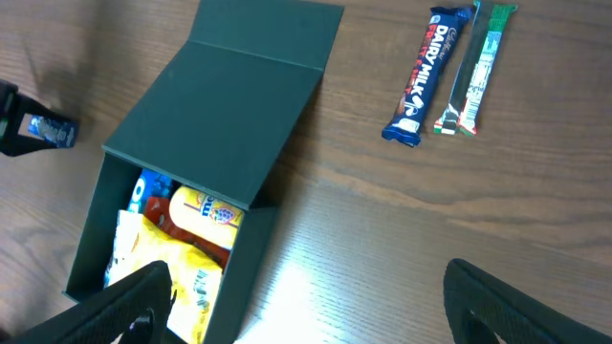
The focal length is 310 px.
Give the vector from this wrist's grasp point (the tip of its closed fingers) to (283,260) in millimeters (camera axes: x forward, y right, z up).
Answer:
(271, -23, -71)

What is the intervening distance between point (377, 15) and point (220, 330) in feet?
1.244

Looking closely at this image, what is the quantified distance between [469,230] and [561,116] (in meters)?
0.136

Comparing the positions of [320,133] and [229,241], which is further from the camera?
[320,133]

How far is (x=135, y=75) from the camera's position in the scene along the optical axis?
448 mm

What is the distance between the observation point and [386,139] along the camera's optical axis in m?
0.318

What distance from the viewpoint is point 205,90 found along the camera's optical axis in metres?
0.370

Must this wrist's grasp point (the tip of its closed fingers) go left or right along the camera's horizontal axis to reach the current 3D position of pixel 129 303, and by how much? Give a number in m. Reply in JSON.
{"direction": "left", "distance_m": 0.041}

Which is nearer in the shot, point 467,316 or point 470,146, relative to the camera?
point 467,316

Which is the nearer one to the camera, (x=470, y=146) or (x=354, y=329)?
(x=470, y=146)

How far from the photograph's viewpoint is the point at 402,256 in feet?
1.065

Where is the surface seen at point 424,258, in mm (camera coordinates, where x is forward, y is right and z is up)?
(318, 124, -91)

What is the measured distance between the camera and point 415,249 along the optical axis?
1.052 feet

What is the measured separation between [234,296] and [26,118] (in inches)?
19.19

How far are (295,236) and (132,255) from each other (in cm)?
18.8

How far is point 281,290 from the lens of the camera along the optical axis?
364 millimetres

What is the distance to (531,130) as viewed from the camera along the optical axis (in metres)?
0.293

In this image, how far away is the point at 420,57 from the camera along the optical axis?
0.309m

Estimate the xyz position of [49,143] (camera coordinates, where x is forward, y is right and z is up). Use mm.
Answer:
(459, -379, 40)

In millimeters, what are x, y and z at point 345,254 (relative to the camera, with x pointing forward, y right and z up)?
(343, 47, -93)

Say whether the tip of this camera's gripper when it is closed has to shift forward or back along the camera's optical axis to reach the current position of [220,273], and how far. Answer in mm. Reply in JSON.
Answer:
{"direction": "forward", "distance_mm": 211}

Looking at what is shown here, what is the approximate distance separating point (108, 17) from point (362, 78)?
40.7cm

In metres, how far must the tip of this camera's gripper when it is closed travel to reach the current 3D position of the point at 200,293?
0.255

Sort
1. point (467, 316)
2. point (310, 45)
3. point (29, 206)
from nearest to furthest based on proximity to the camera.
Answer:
point (467, 316) < point (310, 45) < point (29, 206)

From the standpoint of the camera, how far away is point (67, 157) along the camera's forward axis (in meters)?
0.483

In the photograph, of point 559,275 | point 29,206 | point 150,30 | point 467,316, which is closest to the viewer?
point 467,316

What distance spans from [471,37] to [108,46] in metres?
0.493
